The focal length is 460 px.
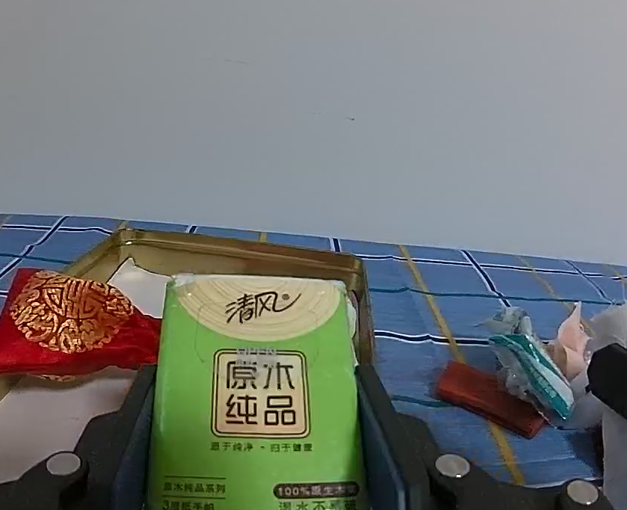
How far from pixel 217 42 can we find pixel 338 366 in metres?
0.410

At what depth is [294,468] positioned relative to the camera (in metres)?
0.092

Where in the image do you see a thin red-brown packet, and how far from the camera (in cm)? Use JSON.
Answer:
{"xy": [485, 393], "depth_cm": 25.1}

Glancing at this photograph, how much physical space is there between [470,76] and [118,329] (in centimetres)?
42.0

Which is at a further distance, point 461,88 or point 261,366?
point 461,88

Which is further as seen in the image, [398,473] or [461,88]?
[461,88]

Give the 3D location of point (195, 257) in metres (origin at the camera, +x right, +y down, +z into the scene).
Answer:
(-0.091, 0.002, 0.345)

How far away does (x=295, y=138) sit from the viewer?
18.30 inches

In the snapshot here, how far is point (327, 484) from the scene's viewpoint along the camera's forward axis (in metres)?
0.091

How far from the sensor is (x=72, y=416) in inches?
8.19

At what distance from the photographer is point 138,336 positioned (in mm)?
224

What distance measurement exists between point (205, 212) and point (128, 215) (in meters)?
0.092

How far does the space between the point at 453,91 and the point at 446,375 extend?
312 millimetres

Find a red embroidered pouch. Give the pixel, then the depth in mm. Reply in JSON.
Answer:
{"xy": [66, 333], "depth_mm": 198}

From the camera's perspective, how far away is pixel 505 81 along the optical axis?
1.480 feet

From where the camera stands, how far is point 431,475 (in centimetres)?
7.7

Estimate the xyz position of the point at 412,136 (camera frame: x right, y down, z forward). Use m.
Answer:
(0.106, -0.124, 0.468)

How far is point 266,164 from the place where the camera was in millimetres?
475

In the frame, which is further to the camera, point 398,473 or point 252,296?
point 252,296

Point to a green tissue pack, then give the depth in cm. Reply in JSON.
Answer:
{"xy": [255, 408], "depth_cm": 9.8}
